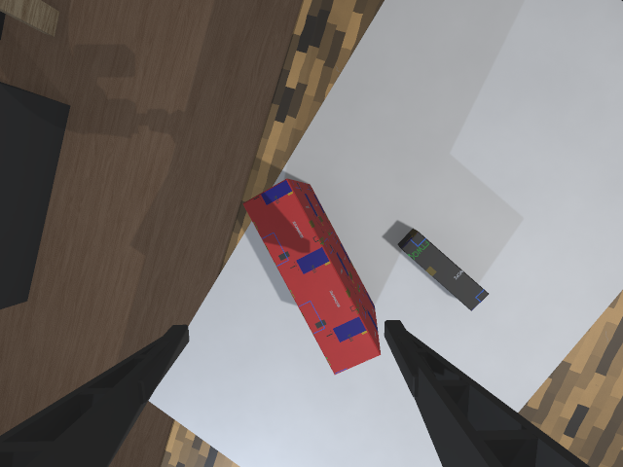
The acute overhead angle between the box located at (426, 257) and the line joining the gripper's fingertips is 42 degrees.
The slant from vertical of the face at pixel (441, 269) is 90 degrees.
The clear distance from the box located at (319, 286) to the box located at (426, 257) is 47 mm.
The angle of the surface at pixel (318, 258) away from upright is 90 degrees.
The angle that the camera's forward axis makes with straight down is 10 degrees.
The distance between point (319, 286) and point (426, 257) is 114 mm.
